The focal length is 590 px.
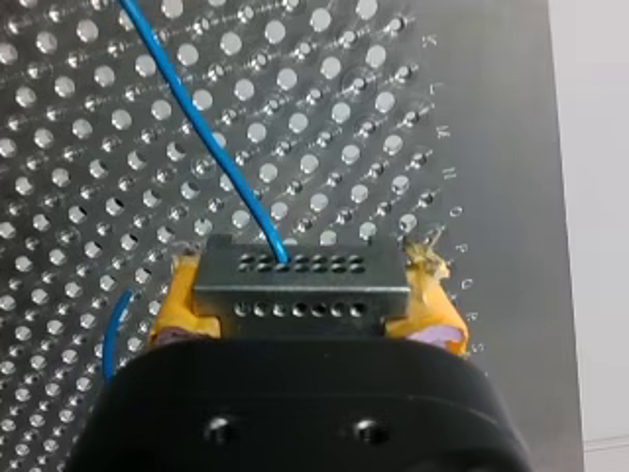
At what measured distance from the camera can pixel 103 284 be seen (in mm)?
314

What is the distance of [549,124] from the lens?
0.268m

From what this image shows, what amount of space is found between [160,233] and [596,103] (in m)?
0.320

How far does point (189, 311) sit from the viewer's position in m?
0.119

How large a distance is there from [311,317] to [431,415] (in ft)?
0.150

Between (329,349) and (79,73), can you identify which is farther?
(79,73)

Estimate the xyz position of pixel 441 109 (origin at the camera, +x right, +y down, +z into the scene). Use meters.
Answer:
(0.057, -0.057, 0.267)

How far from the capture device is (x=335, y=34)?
10.08 inches

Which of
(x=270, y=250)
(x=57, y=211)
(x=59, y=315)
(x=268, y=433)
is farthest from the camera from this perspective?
(x=59, y=315)

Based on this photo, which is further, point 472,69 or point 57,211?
point 57,211

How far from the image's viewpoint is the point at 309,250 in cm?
12.6

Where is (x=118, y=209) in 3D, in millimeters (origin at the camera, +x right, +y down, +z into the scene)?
(-100, -14, 298)

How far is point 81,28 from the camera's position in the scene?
0.852 ft

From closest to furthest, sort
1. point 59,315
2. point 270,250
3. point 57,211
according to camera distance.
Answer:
point 270,250 < point 57,211 < point 59,315

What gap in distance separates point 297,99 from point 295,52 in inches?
0.81

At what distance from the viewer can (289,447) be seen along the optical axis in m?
0.072

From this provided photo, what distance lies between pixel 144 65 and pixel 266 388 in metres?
0.220

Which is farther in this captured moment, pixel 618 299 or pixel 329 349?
pixel 618 299

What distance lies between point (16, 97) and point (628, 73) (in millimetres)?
390

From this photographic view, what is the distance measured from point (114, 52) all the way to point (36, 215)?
9.6cm

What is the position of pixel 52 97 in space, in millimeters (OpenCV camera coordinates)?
(-122, -64, 272)

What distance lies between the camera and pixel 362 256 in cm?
12.5

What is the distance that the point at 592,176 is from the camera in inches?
17.66
